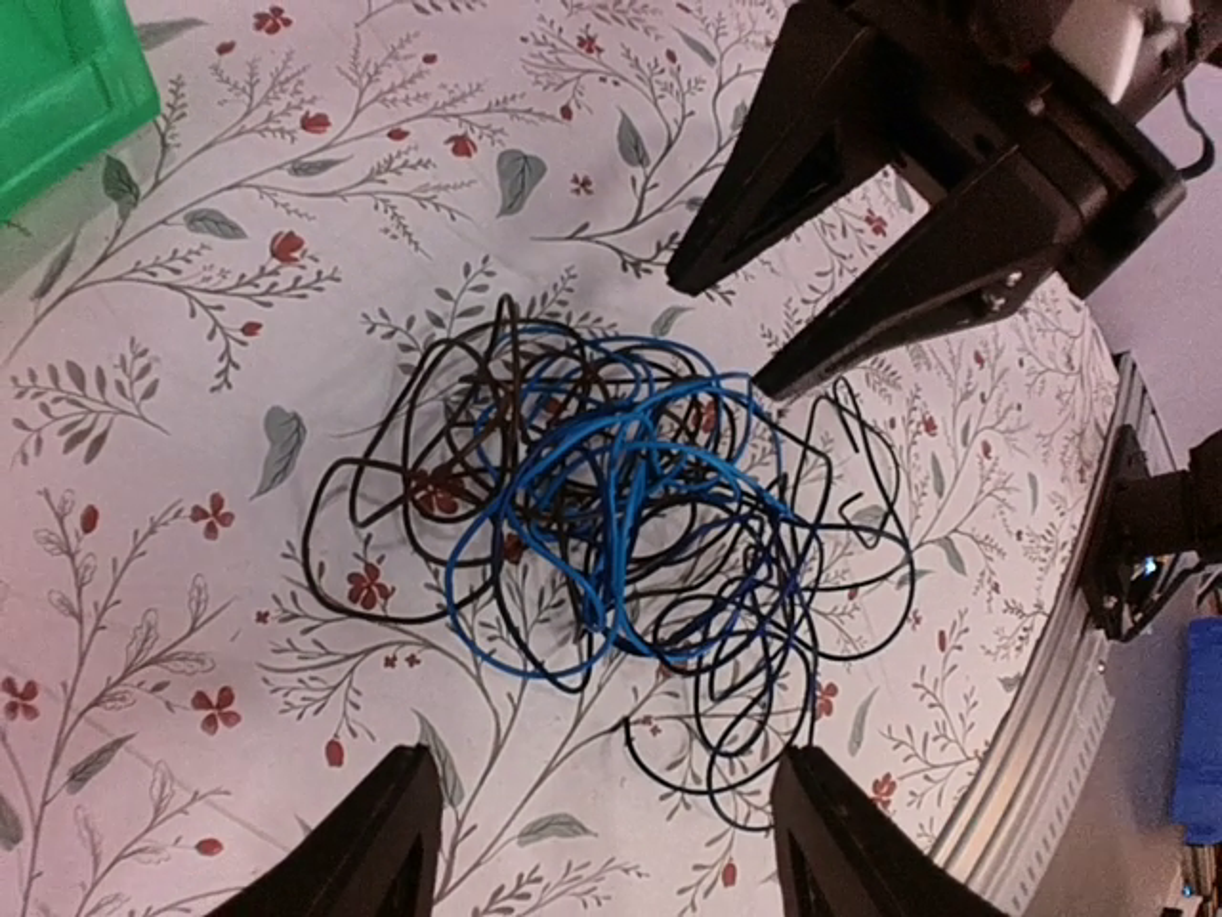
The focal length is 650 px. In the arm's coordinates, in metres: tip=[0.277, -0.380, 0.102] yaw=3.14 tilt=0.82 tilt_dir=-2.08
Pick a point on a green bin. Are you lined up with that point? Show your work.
Green bin: at (86, 100)
Where the gripper would land if it went straight down: (454, 700)
Gap right in the picture ≈ -0.135 m
Gap up in the picture ≈ 0.157 m
Picture right, in the arm's axes = (cos(yaw), sin(yaw)) = (cos(3.14), sin(3.14)) = (-1.000, 0.002)
Picture up, in the arm's axes = (-sin(yaw), cos(yaw)) = (-0.002, -1.000)
Move = gap right · picture right + gap up · picture up = -0.135 · (-1.000, 0.002) + 0.157 · (-0.002, -1.000) = (0.135, -0.157) m
Target = tip + move = (0.277, -0.380) + (0.135, -0.157) = (0.412, -0.537) m
Length of the move = √(0.135² + (-0.157)²) = 0.207 m
Lined up (within 0.02 m)? 0.207 ≥ 0.02, so no
